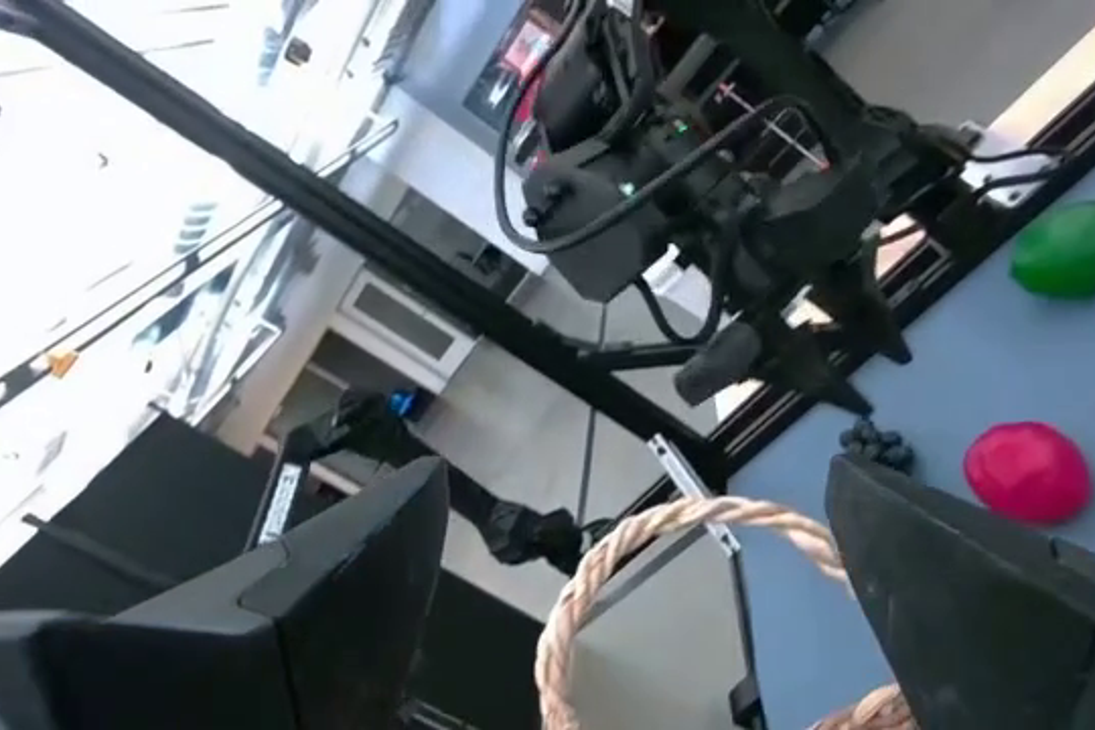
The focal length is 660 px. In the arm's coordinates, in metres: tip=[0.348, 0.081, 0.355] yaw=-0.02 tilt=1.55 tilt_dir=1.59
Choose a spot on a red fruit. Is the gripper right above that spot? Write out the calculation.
Red fruit: pixel (1023, 465)
Going straight down, the gripper lands: below the picture
Offset right in the picture ≈ 0.030 m
Offset up in the picture ≈ 0.259 m
Picture right, in the arm's axes = (cos(yaw), sin(yaw)) = (cos(-0.02), sin(-0.02)) = (1.000, -0.020)
Picture up, in the arm's axes = (-sin(yaw), cos(yaw)) = (0.020, 1.000)
Move = offset right * picture right + offset up * picture up = 0.030 * (1.000, -0.020) + 0.259 * (0.020, 1.000) = (0.035, 0.258) m
Goal = tip + move = (0.348, 0.081) + (0.035, 0.258) = (0.383, 0.339) m
Length of the move = sqrt(0.035^2 + 0.258^2) = 0.260 m
Lined up (within 0.02 m)? 0.260 >= 0.02, so no
